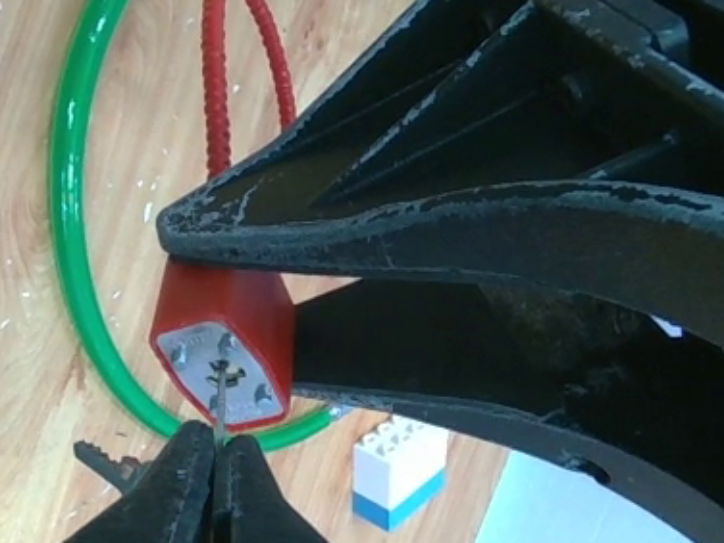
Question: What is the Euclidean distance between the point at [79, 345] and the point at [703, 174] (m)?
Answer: The segment joining the point at [79, 345] and the point at [703, 174] has a length of 0.284 m.

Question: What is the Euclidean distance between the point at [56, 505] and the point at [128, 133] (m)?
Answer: The segment joining the point at [56, 505] and the point at [128, 133] has a length of 0.167 m.

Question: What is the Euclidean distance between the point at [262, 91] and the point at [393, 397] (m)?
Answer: The segment joining the point at [262, 91] and the point at [393, 397] has a length of 0.256 m.

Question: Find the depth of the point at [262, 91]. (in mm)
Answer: In camera coordinates, the point at [262, 91] has a depth of 390 mm.

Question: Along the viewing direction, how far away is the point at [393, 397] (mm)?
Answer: The distance from the camera to the point at [393, 397] is 164 mm.

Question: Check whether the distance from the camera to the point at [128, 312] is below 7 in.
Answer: No.

